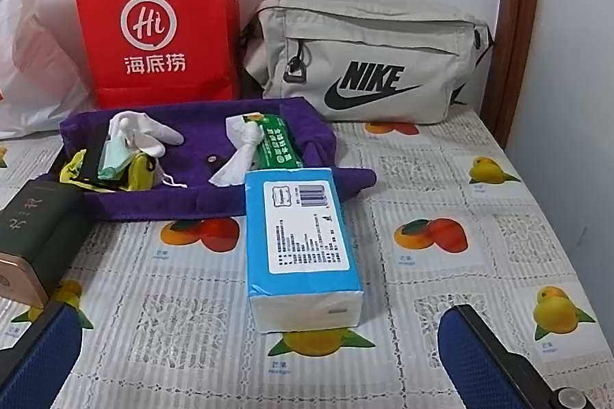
**Which one is the better candidate to be covered up by placing the other over it, the grey nike bag seen at x=363, y=60 or the blue box seen at x=303, y=273?**
The blue box

**At the same distance, could all of the blue box seen at x=303, y=273 be captured in a frame sized to just contain the grey nike bag seen at x=363, y=60?**
Yes

